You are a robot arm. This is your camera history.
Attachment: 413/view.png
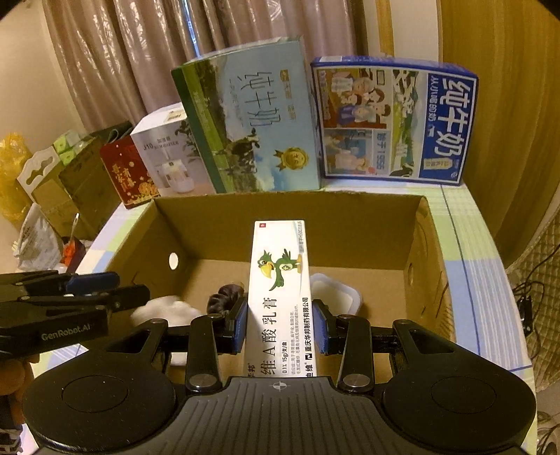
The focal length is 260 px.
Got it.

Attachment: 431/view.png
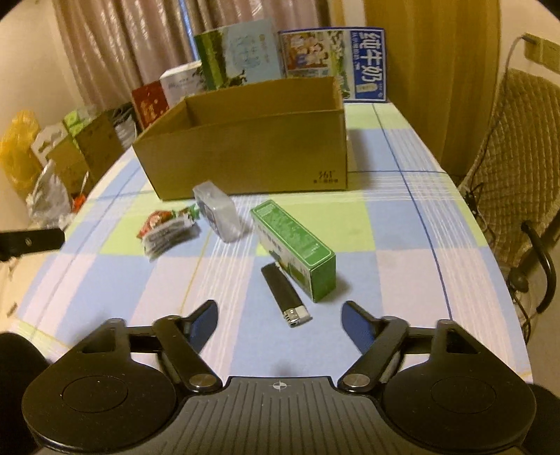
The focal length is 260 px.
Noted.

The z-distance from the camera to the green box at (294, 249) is 251 mm.
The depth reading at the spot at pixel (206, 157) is 373 mm.
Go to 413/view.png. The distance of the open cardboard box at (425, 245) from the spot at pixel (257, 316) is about 175 mm.
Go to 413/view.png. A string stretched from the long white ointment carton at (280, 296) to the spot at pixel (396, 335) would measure 76 mm.
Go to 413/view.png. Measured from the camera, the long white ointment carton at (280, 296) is 144 mm away.
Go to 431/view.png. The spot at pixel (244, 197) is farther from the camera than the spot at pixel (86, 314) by 121 mm.
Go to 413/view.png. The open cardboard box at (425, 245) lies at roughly 220 mm from the camera.
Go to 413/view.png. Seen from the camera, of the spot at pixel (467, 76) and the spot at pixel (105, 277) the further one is the spot at pixel (467, 76).
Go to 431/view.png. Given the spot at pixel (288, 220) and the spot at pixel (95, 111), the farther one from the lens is the spot at pixel (95, 111).
